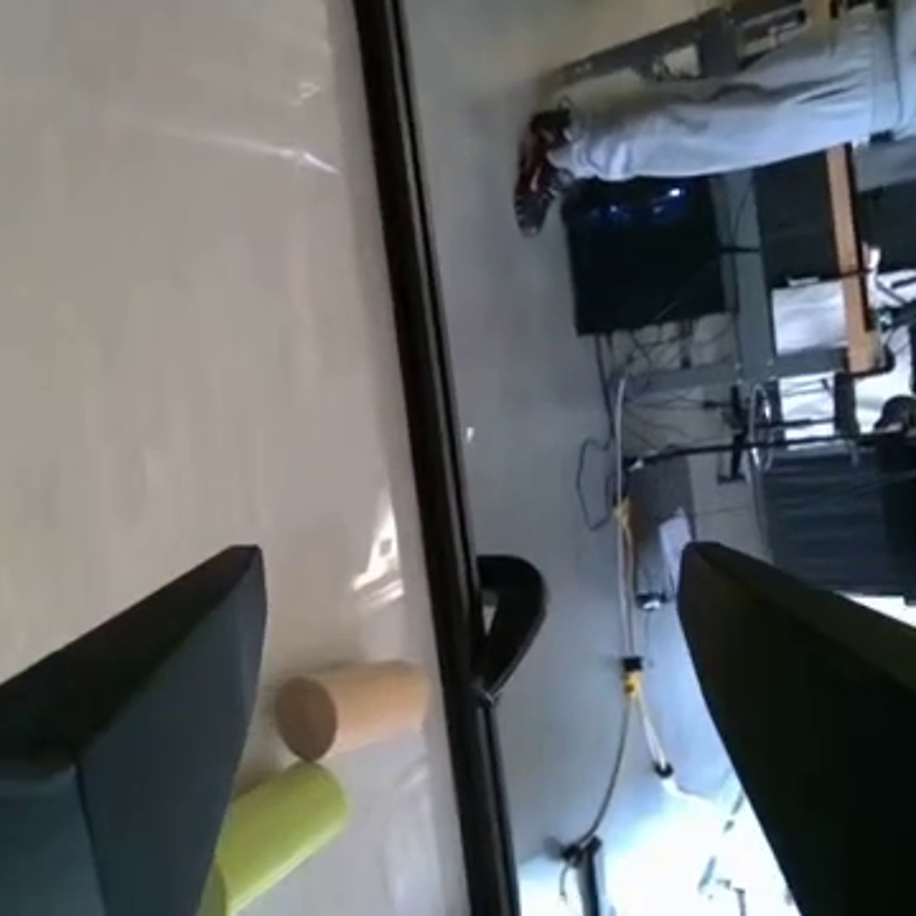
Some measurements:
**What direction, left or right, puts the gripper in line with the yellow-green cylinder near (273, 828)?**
Left.

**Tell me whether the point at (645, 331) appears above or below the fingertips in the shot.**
The point at (645, 331) appears above the fingertips in the shot.

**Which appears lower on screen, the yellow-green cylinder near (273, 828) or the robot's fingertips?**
The yellow-green cylinder near (273, 828) is lower in the photo.

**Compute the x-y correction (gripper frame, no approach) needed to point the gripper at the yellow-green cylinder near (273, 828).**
The gripper should go 49 millimeters to the left and 159 millimeters down.

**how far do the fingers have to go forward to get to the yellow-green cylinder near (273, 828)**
120 millimeters from the fingertips.

